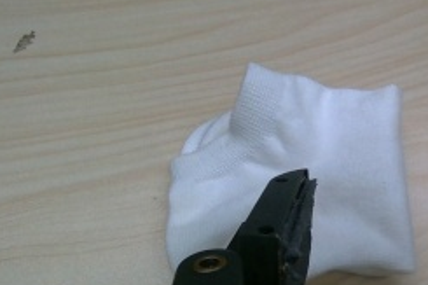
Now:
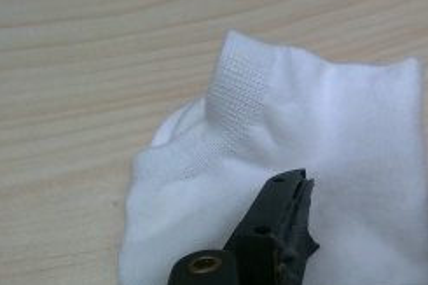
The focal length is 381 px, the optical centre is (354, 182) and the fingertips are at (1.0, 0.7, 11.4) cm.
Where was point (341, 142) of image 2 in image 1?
[337, 149]
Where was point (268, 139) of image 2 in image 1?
[279, 146]
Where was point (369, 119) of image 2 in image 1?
[358, 132]
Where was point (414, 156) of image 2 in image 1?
[394, 160]
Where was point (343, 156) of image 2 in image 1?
[338, 160]
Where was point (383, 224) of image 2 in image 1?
[369, 212]
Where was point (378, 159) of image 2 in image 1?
[365, 163]
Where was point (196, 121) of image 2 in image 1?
[221, 133]
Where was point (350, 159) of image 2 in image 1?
[343, 163]
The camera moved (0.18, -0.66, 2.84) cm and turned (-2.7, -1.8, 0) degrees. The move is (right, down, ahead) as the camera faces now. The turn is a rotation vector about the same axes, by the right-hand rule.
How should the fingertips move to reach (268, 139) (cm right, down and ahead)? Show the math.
Same point in image 1: (279, 146)
Lens distortion: small
With the camera's turn undone = (279, 146) rotated by (2.7, 1.8, 0) degrees = (291, 128)
Disparity in x = 291 − 268 = 23 px
Pixels from centre = 291 − 354 = -63 px
Depth = (focal length × move right − pixels from centre × move ahead) / disparity = (381 × 0.18 − (-63) × 2.84) / 23 = (68.58 − (-178.92)) / 23 = 247.5 / 23 = 10.8 cm
Right of the camera = (x − centre x) × depth / focal length = (268 − 354) × 10.8 / 381 = -2.4 cm
Down from the camera = (y − centre y) × depth / focal length = (139 − 182) × 10.8 / 381 = -1.2 cm
From the fingertips = (right, down, depth) − fingertips = (-2.4, -1.2, 10.8) − (1.0, 0.7, 11.4) = (-3.4, -1.9, -0.6) cm
Between the fingers? no
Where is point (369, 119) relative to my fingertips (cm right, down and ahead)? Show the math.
Same point in image 1: (358, 132)
Lens distortion: small
With the camera's turn undone = (358, 132) rotated by (2.7, 1.8, 0) degrees = (370, 114)
Disparity in y = 114 − 119 = -5 px, too small to triangulate
Depth by eye ≈ 11.7 cm
Right of the camera = (x − centre x) × depth / focal length = (369 − 354) × 11.7 / 381 = 0.5 cm
Down from the camera = (y − centre y) × depth / focal length = (119 − 182) × 11.7 / 381 = -1.9 cm
From the fingertips = (right, down, depth) − fingertips = (0.5, -1.9, 11.7) − (1.0, 0.7, 11.4) = (-0.5, -2.6, 0.3) cm
Between the fingers? no
